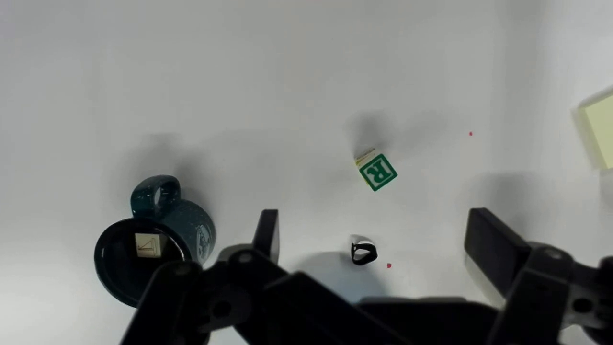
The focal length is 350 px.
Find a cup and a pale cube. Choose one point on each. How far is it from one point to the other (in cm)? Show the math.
Cup: pixel (189, 222), depth ~ 39.8 cm
Pale cube: pixel (149, 244), depth ~ 41.4 cm
Difference in the image plane ~ 6.0 cm
Depth difference = 41.4 - 39.8 = 1.6 cm
Total distance = sqrt(difference in the image plane**2 + depth difference**2) = sqrt(6.0**2 + 1.6**2) = 6.2 cm
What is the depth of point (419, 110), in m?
0.403
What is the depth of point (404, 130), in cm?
40.9
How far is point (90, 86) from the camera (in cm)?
42.4
